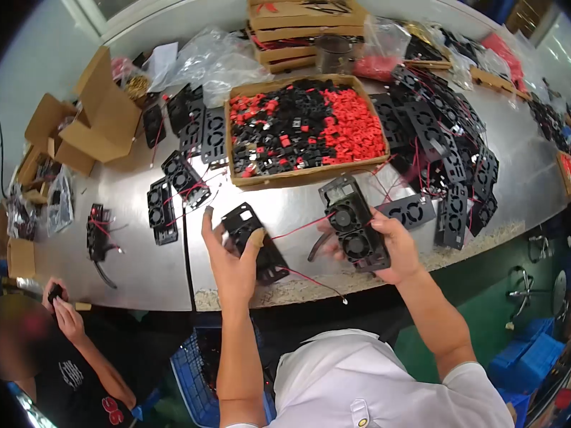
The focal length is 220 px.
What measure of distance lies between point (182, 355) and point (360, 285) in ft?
3.04

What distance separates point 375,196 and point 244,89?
1.238 feet

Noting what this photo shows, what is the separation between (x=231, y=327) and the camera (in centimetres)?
28.8

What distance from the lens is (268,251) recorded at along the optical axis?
1.139 ft

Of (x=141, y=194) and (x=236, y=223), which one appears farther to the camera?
(x=141, y=194)

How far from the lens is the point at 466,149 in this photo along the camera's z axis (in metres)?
0.34

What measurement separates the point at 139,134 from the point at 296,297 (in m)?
0.55

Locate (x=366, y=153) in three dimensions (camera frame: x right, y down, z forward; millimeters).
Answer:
(153, -117, 387)

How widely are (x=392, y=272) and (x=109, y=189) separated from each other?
2.179 ft

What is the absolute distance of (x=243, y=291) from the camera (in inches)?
11.69

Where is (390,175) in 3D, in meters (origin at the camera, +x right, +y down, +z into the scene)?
(0.210, -0.078, 0.399)

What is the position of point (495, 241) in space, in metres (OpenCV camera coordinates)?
(0.510, 0.064, 0.346)

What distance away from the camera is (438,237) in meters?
0.37

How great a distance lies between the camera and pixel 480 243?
0.35 metres

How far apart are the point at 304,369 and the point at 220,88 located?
23.97 inches

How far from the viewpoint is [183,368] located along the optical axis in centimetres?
75.4

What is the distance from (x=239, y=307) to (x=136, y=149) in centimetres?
47.0

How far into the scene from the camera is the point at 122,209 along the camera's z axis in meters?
0.42

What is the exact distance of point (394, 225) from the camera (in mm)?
253
